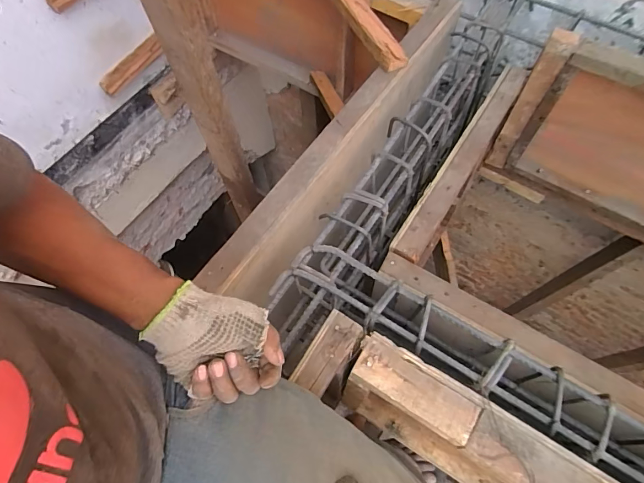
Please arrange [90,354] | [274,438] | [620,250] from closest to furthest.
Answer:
[90,354]
[274,438]
[620,250]

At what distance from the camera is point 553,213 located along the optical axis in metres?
1.486

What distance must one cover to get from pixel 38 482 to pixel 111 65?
1.222 m

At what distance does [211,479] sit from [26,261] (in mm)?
262

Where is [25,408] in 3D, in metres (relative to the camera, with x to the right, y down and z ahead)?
(-0.174, 0.098, 0.231)

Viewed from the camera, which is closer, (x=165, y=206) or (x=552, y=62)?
(x=552, y=62)

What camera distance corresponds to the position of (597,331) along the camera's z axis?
1.837 metres

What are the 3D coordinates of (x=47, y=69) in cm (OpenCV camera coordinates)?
(-73.0, -45.7, 104.8)

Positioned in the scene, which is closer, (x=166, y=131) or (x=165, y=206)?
(x=166, y=131)

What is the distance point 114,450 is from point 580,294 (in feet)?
6.379

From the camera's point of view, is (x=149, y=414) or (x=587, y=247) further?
(x=587, y=247)

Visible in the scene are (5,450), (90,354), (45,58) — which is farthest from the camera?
(45,58)

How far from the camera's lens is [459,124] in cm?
98.0

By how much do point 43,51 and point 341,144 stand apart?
34.66 inches

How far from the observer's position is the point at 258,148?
84.54 inches

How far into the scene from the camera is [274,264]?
28.36 inches

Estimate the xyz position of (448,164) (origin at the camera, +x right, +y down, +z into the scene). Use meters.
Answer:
(0.257, -0.156, 0.799)

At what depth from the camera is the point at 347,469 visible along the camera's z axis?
41.7cm

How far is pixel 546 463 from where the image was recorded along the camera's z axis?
472 mm

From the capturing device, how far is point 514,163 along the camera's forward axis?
1097mm

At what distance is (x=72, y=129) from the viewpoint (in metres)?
1.191

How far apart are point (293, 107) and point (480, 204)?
1016 mm

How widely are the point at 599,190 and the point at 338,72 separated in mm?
798
